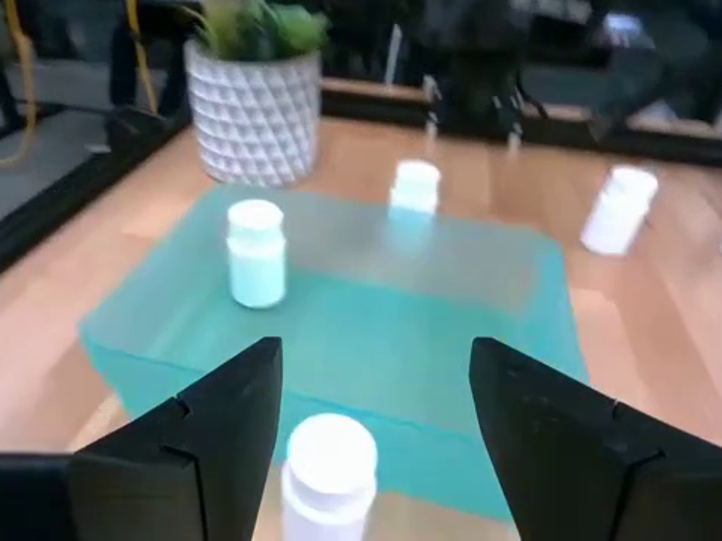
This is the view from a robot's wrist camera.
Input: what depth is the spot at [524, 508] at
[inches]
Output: The camera is 3.3 inches from the spot at [524, 508].
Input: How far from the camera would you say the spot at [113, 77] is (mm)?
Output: I'd say 2399 millimeters.
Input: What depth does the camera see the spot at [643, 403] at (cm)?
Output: It's 32.4 centimeters away.
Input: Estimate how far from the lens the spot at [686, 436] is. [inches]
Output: About 2.6 inches.
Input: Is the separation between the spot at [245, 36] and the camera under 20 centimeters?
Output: No.
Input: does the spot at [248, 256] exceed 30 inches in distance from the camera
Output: No.
